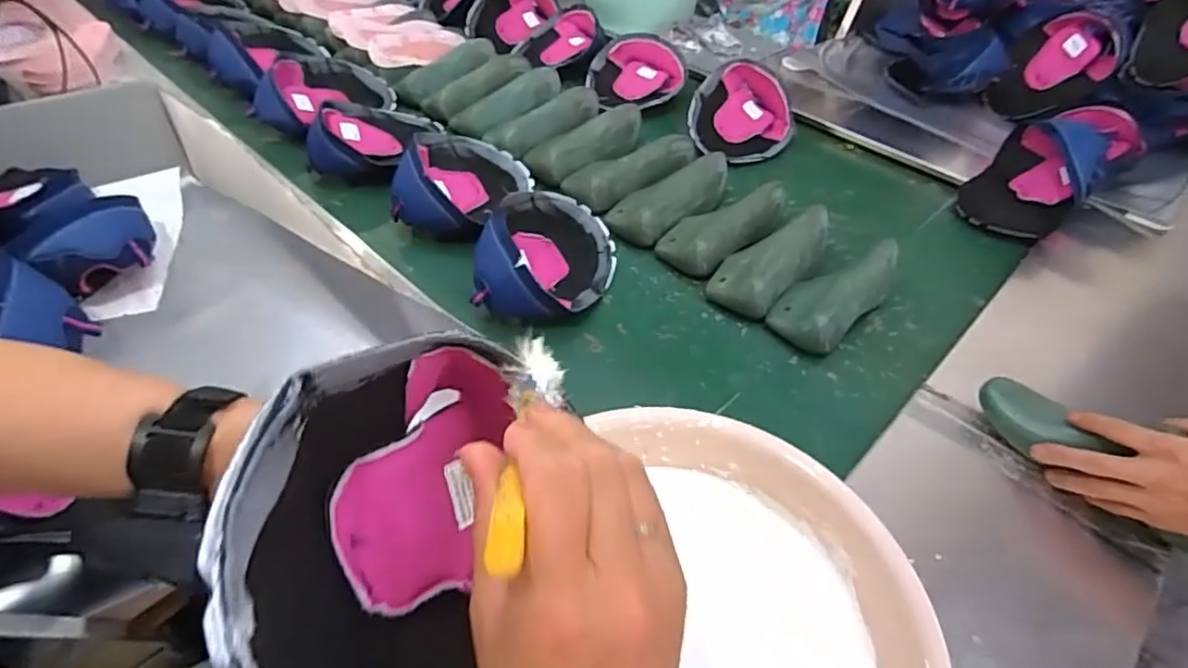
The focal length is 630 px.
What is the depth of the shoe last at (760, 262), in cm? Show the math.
Edge pixels: (721, 306), (825, 206)
Real span: about 19.1 cm
Apparent span = sqrt((825 - 721)^2 + (306 - 206)^2) = 144 px
Depth = focal length * real span / apparent span = 630 * 19.1 / 144 = 83.6 cm
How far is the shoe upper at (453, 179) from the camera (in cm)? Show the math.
Edge pixels: (391, 186), (534, 186)
Real span: about 20.4 cm
Apparent span = 534 - 391 = 143 px
Depth = focal length * real span / apparent span = 630 * 20.4 / 143 = 89.9 cm
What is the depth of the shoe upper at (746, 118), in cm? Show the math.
Edge pixels: (687, 115), (793, 116)
Real span: about 18.3 cm
Apparent span = sqrt((793 - 687)^2 + (116 - 115)^2) = 106 px
Depth = focal length * real span / apparent span = 630 * 18.3 / 106 = 108.8 cm
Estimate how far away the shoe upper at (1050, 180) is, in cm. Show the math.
Edge pixels: (977, 226), (1120, 108)
Real span: about 27.2 cm
Apparent span = sqrt((1120 - 977)^2 + (226 - 108)^2) = 185 px
Depth = focal length * real span / apparent span = 630 * 27.2 / 185 = 92.6 cm
